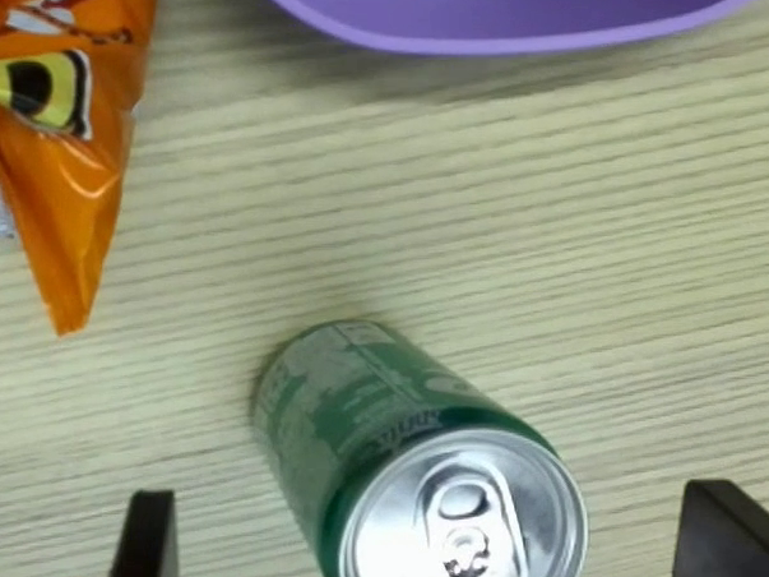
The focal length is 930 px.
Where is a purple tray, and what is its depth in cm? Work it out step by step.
Pixel: (513, 24)
Edge pixels: (287, 12), (731, 12)
Apparent span = 731 - 287 = 444 px
True span ≈ 11.5 cm
Depth = focal length * true span / apparent span = 930 * 11.5 / 444 = 24.1 cm
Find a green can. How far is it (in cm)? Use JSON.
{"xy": [418, 485], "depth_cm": 18.8}
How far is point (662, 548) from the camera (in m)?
0.330
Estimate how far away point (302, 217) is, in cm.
26.9
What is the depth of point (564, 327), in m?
0.295
